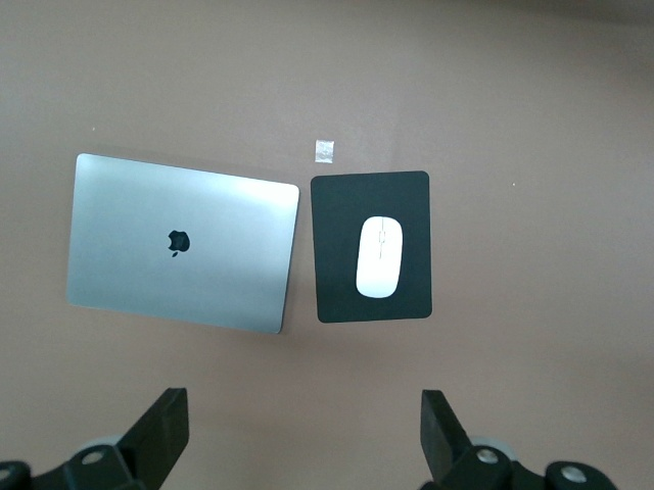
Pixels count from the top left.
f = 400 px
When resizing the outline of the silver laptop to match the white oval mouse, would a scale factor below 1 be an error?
No

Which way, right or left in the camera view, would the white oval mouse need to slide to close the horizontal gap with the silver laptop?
Left

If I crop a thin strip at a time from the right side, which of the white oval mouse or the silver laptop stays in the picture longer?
The silver laptop

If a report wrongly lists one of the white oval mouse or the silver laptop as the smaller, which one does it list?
The silver laptop

